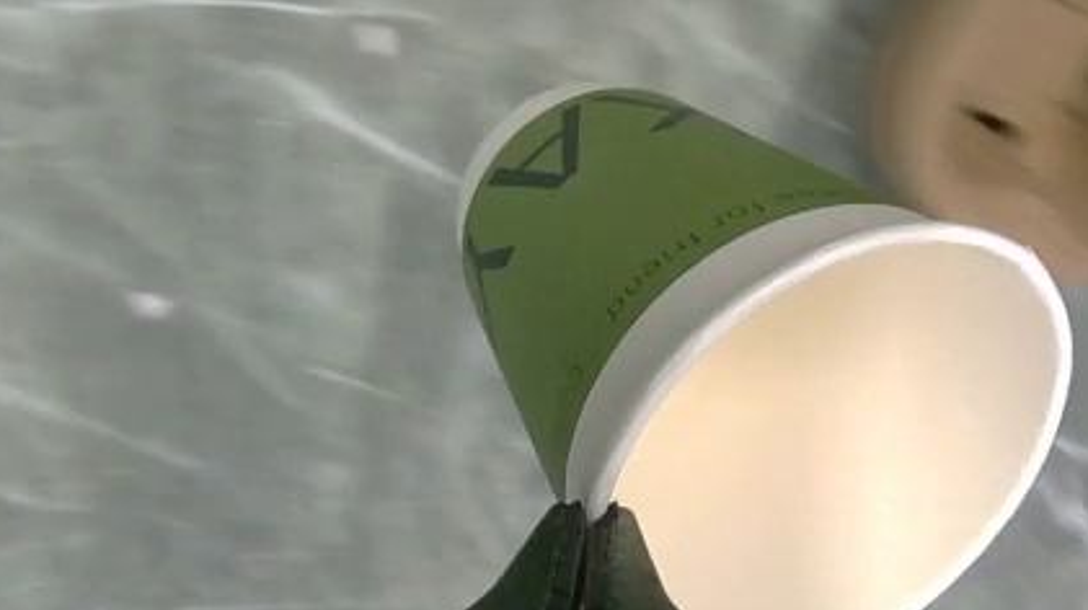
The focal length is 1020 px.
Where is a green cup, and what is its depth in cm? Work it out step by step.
Position in the image: (810, 373)
Edge pixels: (517, 112), (981, 550)
Apparent size = sqrt((981 - 517)**2 + (550 - 112)**2) = 638 px
Physical size ~ 12.6 cm
Depth = focal length * physical size / apparent size = 1020 * 12.6 / 638 = 20.1 cm
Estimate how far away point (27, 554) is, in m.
0.34
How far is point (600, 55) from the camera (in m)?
0.30
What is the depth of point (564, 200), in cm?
18.1
